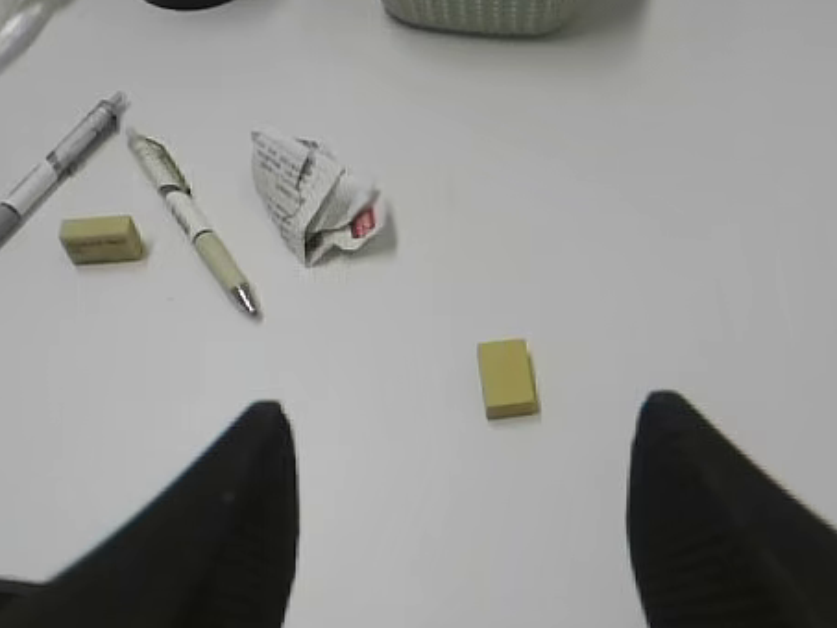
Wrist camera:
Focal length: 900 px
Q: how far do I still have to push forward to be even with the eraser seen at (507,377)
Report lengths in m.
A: 0.228 meters
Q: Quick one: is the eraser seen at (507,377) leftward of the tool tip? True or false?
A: false
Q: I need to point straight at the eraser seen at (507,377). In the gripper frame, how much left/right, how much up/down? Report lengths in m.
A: right: 0.021 meters; down: 0.122 meters
